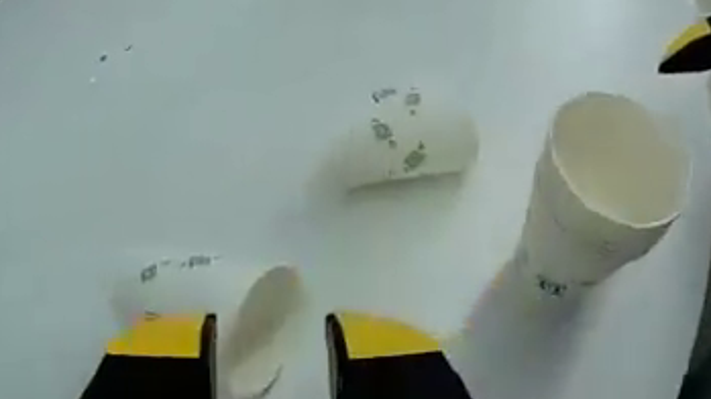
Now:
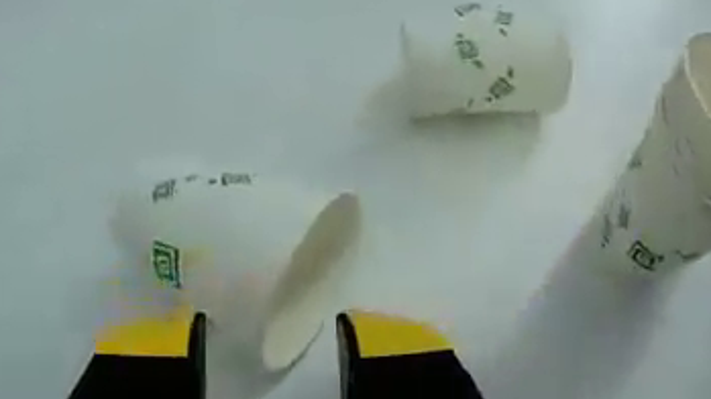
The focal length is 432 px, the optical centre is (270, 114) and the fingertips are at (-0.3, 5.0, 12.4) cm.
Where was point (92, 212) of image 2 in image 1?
[89, 292]
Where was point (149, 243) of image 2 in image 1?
[141, 313]
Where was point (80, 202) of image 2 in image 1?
[78, 284]
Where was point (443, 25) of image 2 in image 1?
[363, 109]
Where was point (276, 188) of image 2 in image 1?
[230, 266]
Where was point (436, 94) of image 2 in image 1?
[361, 170]
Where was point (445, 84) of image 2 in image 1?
[367, 161]
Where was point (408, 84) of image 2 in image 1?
[338, 162]
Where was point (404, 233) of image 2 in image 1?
[341, 292]
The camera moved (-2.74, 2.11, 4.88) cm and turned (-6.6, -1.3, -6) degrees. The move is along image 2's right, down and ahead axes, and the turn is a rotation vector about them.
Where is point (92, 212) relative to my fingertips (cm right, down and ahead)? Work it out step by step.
Same point in image 1: (89, 292)
Lens distortion: too large to triangulate
Depth ≈ 22.3 cm
Right of the camera ≈ -9.9 cm
Down from the camera ≈ 5.5 cm
From the fingertips = (right, down, depth) - fingertips = (-9.9, 5.5, 22.3) - (-0.3, 5.0, 12.4) = (-9.6, 0.5, 9.9) cm
Would the fingertips close on that exact spot? no
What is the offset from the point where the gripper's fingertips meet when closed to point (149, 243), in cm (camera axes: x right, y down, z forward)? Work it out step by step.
Same point in image 1: (141, 313)
Lens distortion: too large to triangulate
Depth ≈ 15.0 cm
Right of the camera ≈ -4.4 cm
Down from the camera ≈ 4.8 cm
From the fingertips = (right, down, depth) - fingertips = (-4.4, 4.8, 15.0) - (-0.3, 5.0, 12.4) = (-4.1, -0.2, 2.6) cm
Would the fingertips close on that exact spot? no
